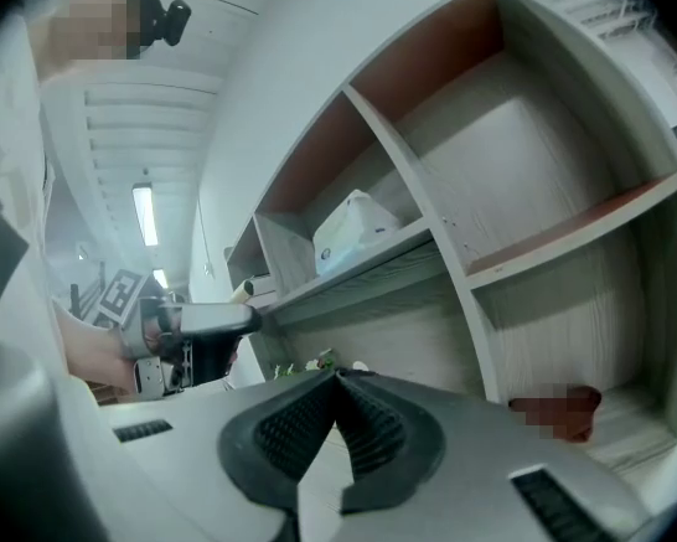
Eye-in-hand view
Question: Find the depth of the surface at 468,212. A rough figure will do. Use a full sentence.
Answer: The surface at 468,212 sits 24 cm from the camera.

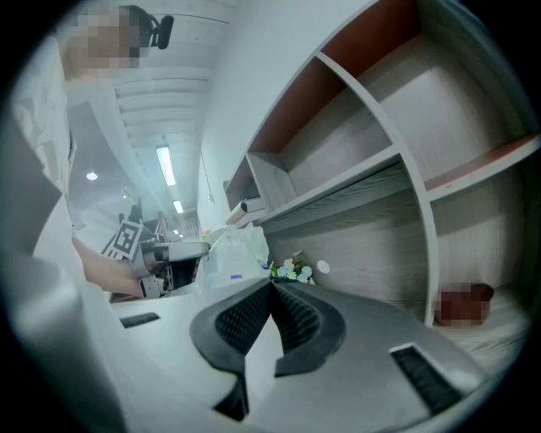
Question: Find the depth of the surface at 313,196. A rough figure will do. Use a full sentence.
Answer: The surface at 313,196 sits 23 cm from the camera.

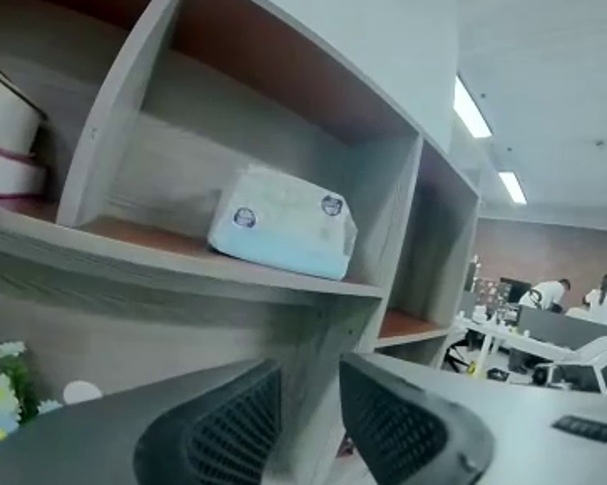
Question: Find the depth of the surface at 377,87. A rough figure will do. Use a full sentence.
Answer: The surface at 377,87 sits 24 cm from the camera.

